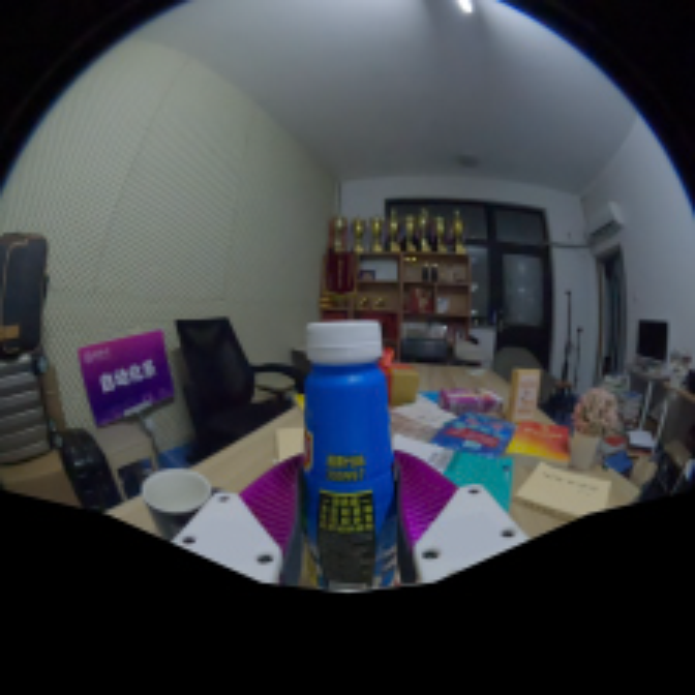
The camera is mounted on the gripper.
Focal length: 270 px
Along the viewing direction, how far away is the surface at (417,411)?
approximately 72.5 cm

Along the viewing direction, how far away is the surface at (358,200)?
approximately 337.5 cm

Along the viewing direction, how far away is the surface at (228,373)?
approximately 147.6 cm

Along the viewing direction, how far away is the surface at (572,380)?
approximately 276.0 cm

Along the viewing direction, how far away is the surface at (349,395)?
approximately 10.0 cm

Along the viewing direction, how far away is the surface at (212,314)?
approximately 176.3 cm

